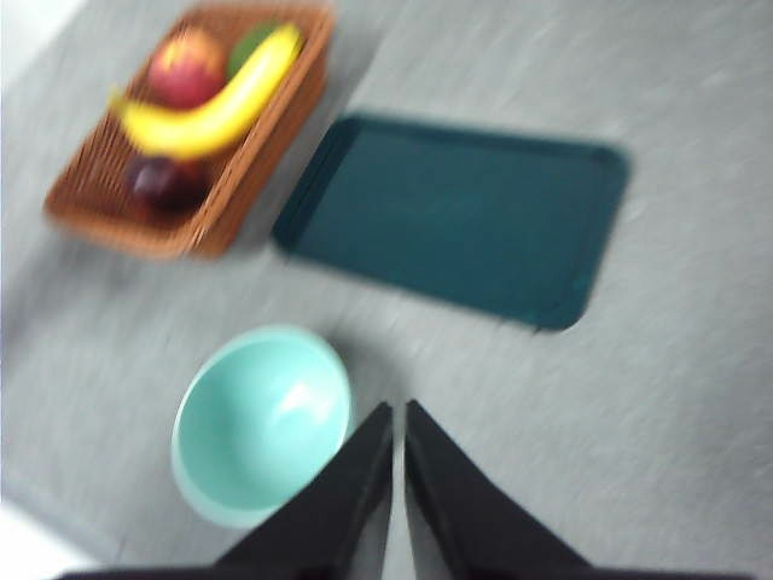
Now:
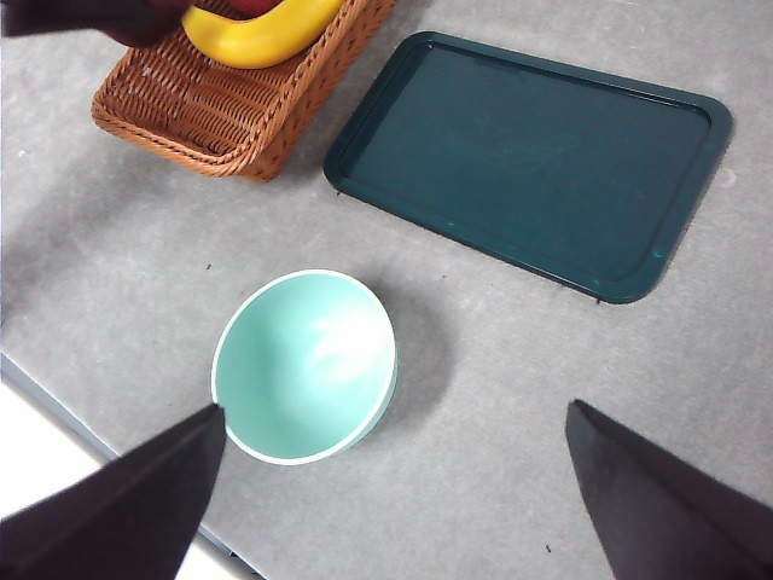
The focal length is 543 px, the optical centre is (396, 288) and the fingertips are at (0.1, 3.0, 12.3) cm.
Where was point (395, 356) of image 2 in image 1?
[351, 406]
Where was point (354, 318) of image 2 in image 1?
[310, 375]
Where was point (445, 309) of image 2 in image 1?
[397, 356]
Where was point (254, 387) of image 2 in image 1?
[217, 451]
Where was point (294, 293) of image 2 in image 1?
[250, 358]
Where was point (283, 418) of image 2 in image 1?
[248, 477]
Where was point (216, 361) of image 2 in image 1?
[176, 431]
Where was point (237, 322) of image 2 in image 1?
[194, 391]
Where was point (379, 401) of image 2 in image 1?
[338, 448]
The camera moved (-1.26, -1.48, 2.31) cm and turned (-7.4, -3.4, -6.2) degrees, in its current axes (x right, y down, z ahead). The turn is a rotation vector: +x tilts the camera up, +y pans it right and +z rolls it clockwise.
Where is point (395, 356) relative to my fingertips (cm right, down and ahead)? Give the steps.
Match in image 1: (351, 406)
Lens distortion: small
Corrected for the turn = (351, 406) rotated by (7.4, 3.4, 6.2) degrees = (375, 330)
Parallax in y = 330 − 356 = -26 px
Pixels from centre = 330 − 288 = 42 px
Depth = (focal length × move down − pixels from centre × move ahead) ÷ parallax = (543 × (-1.48) − 42 × 2.31) ÷ (-26) = (-803.64 − 97.02) ÷ (-26) = -900.66 ÷ (-26) = 34.6 cm
Right of the camera = (x − centre x) × depth ÷ focal length = (395 − 396) × 34.6 ÷ 543 = -0.1 cm
Down from the camera = (y − centre y) × depth ÷ focal length = (356 − 288) × 34.6 ÷ 543 = 4.3 cm
From the fingertips = (right, down, depth) − fingertips = (-0.1, 4.3, 34.6) − (0.1, 3.0, 12.3) = (-0.2, 1.3, 22.3) cm
Would the fingertips close on that exact spot? no
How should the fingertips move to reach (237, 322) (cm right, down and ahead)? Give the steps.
Match in image 1: (194, 391)
Lens distortion: small
Corrected for the turn = (194, 391) rotated by (7.4, 3.4, 6.2) degrees = (226, 299)
Parallax in y = 299 − 322 = -23 px
Pixels from centre = 299 − 288 = 11 px
Depth = (focal length × move down − pixels from centre × move ahead) ÷ parallax = (543 × (-1.48) − 11 × 2.31) ÷ (-23) = (-803.64 − 25.41) ÷ (-23) = -829.05 ÷ (-23) = 36.0 cm
Right of the camera = (x − centre x) × depth ÷ focal length = (237 − 396) × 36.0 ÷ 543 = -10.5 cm
Down from the camera = (y − centre y) × depth ÷ focal length = (322 − 288) × 36.0 ÷ 543 = 2.3 cm
From the fingertips = (right, down, depth) − fingertips = (-10.5, 2.3, 36.0) − (0.1, 3.0, 12.3) = (-10.6, -0.7, 23.7) cm
Would the fingertips close on that exact spot? no
